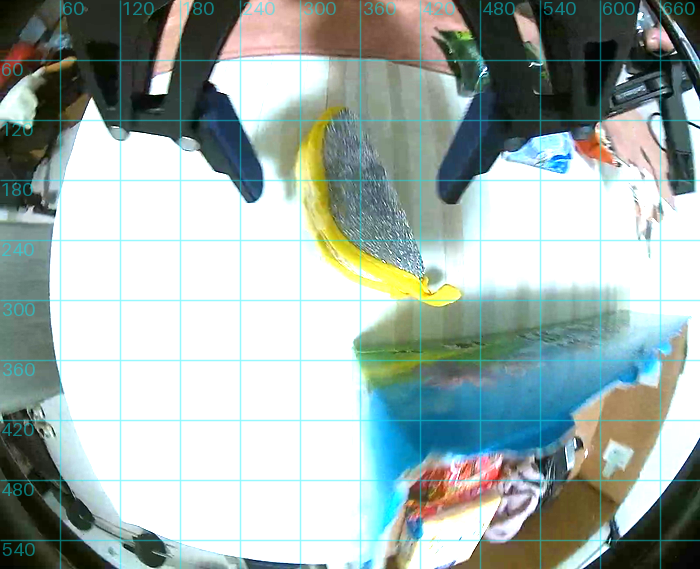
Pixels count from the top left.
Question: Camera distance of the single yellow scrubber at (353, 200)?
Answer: approximately 142 mm

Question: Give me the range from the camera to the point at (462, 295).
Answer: approximately 175 mm

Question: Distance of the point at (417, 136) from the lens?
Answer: approximately 174 mm

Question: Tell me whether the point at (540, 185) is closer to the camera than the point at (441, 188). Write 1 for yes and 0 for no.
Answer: 0

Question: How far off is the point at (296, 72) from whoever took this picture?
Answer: approximately 165 mm

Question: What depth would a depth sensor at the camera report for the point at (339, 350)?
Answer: approximately 164 mm

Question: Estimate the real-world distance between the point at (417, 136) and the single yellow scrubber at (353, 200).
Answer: approximately 82 mm

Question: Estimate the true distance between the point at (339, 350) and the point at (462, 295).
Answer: approximately 91 mm

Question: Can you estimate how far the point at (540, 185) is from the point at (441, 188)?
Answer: approximately 162 mm

